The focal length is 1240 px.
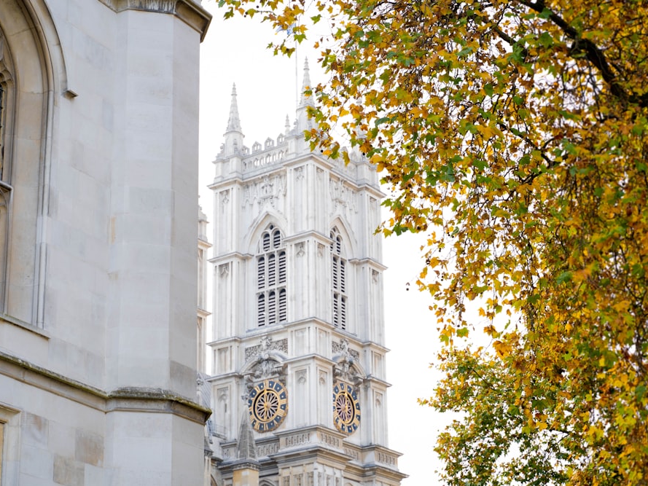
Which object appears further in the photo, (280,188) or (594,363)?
(280,188)

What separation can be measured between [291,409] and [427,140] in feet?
200

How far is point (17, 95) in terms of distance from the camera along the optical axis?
14020mm

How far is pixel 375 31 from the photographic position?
1281 centimetres

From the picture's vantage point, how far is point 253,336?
249 feet

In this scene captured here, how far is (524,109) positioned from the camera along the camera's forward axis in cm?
1268

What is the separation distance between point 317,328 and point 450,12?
6138cm

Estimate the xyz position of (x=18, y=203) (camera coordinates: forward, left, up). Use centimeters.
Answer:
(1364, 337, 43)

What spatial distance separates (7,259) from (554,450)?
1337 centimetres

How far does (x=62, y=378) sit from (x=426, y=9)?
5405 millimetres

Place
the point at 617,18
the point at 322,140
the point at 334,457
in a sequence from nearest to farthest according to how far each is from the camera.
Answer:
the point at 617,18
the point at 322,140
the point at 334,457

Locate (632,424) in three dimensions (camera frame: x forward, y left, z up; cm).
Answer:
(1082, -270, -159)

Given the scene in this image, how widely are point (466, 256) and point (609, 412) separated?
2.30 meters

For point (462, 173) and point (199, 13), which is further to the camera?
point (199, 13)

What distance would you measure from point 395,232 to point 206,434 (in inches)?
2144

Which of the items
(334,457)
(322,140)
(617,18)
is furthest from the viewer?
(334,457)

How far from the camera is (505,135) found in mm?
14043

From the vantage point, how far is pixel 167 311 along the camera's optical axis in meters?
14.4

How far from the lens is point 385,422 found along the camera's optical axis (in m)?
77.2

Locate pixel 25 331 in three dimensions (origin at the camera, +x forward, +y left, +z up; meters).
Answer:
(12.81, 3.09, -0.91)

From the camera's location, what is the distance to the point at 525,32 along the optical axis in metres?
12.5

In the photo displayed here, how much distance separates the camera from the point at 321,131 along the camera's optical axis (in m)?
14.3

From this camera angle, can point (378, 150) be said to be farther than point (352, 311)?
No
